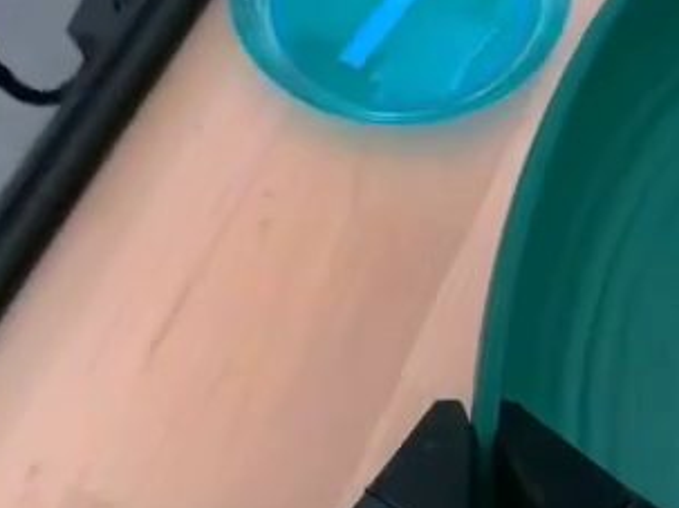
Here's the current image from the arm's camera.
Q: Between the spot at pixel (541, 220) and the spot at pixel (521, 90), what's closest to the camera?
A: spot at pixel (541, 220)
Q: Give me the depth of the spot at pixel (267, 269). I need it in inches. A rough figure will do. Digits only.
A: 12
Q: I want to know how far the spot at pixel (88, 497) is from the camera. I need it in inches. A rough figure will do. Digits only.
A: 11
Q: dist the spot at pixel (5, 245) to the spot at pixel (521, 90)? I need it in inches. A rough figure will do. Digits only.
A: 9
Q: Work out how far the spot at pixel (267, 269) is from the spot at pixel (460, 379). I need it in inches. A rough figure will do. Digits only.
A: 4
